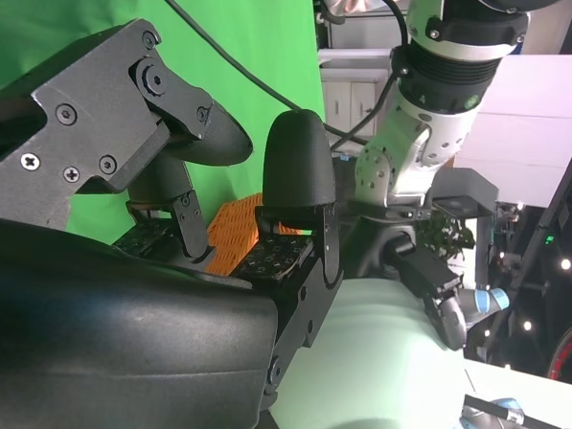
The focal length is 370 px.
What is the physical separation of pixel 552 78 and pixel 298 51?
2046mm

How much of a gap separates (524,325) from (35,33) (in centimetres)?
577.2

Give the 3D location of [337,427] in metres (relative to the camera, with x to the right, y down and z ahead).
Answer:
(0.040, 0.164, 0.284)

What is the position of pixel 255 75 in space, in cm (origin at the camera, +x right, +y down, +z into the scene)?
(-4.5, -20.5, 54.5)

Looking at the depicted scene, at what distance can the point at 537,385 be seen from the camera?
1724 mm

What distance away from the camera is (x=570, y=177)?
4.090 metres

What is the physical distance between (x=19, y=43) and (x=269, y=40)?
40.6cm

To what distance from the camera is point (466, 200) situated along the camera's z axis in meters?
0.394

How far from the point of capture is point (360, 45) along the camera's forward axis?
233.8cm

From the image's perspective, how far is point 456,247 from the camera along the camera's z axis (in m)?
4.420

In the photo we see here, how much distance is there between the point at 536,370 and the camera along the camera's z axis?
173.09 inches

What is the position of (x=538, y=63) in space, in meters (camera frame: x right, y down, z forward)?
(1.397, -0.835, 2.041)

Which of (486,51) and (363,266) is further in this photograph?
(363,266)

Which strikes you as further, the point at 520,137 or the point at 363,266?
the point at 520,137

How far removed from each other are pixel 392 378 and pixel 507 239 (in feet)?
17.461

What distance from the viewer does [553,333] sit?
14.466ft

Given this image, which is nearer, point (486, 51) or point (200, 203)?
point (486, 51)

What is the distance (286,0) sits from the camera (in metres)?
0.626

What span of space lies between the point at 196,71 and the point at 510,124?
8.033 feet

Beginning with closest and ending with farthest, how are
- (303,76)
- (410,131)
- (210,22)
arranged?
(410,131) < (210,22) < (303,76)

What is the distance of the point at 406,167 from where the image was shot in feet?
1.031

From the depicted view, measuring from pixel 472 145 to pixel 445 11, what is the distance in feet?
8.318

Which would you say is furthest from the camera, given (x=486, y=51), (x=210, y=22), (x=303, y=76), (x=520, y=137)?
(x=520, y=137)
